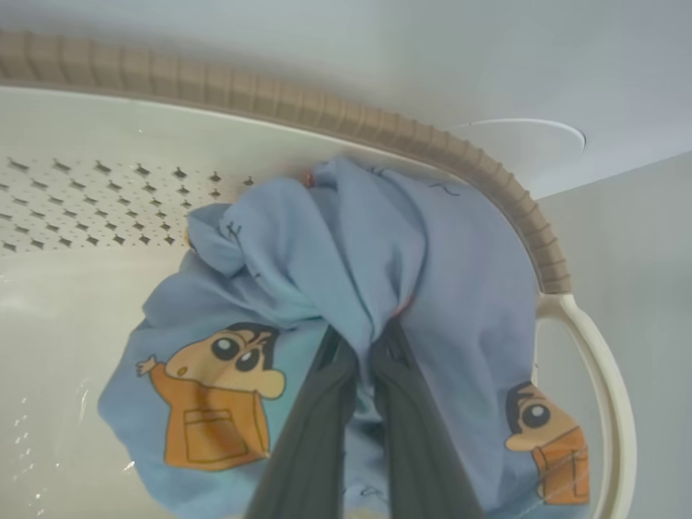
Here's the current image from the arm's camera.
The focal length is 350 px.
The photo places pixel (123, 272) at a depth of 213 mm.
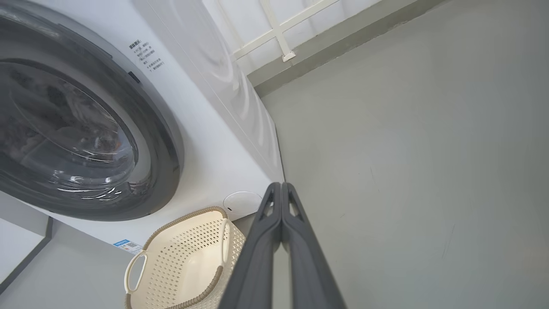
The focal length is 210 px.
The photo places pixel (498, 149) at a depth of 409 mm.
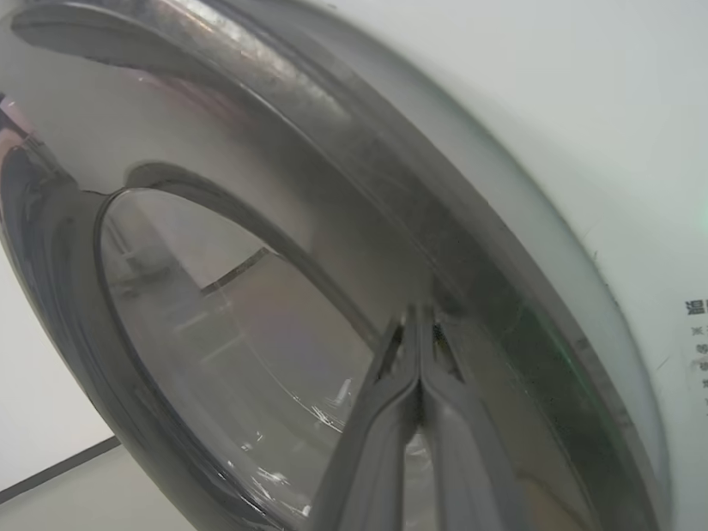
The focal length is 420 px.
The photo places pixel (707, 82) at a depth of 75 mm.
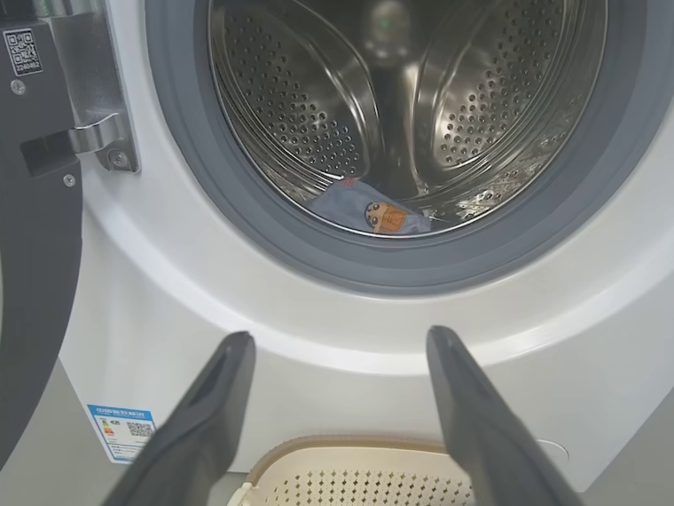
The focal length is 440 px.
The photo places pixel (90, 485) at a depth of 480 mm.
